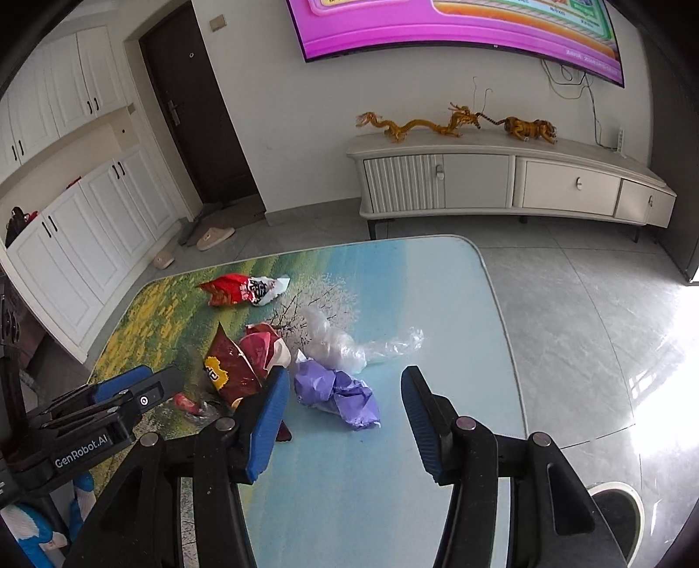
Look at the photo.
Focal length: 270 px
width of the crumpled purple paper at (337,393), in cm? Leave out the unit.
3.0
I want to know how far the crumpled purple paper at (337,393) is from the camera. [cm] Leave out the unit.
17.5
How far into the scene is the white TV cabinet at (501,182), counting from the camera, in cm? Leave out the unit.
82.3
